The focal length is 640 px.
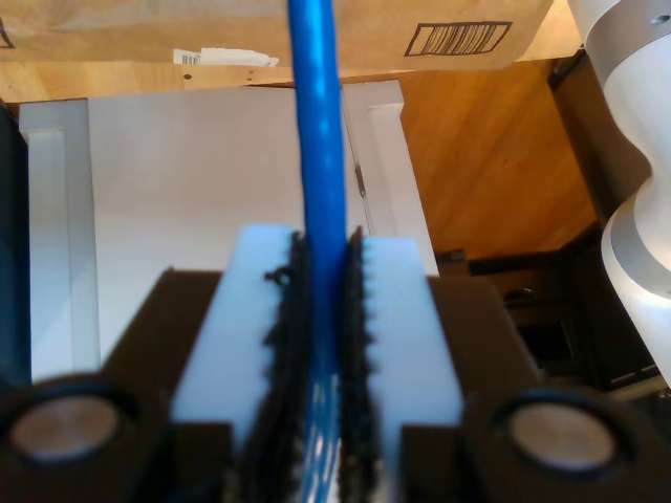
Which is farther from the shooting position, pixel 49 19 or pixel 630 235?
pixel 630 235

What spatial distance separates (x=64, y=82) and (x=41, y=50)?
196mm

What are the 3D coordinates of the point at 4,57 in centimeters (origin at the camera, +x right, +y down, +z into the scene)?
(-19.0, -10.8, 36.0)

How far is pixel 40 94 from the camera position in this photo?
0.55 m

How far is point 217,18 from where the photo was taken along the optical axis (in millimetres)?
362

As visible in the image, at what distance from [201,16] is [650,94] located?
0.29 meters

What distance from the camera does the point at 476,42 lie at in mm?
472

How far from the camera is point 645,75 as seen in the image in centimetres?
42.2

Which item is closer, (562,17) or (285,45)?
(285,45)

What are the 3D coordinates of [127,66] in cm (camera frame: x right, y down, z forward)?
(-18.2, -15.4, 54.3)

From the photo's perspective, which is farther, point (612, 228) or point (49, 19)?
point (612, 228)

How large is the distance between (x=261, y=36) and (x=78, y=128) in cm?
167.9

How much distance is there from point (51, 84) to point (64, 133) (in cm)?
147.0

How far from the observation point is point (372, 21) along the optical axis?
0.41 metres

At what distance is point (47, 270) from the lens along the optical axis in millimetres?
1678

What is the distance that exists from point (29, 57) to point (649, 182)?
40.2cm

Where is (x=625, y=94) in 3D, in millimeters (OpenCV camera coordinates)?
(193, -106, 440)

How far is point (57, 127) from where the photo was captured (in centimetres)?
189.3

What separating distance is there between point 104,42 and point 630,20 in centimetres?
33.5

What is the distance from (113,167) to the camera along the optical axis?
71.68 inches

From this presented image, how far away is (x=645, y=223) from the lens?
1.459ft
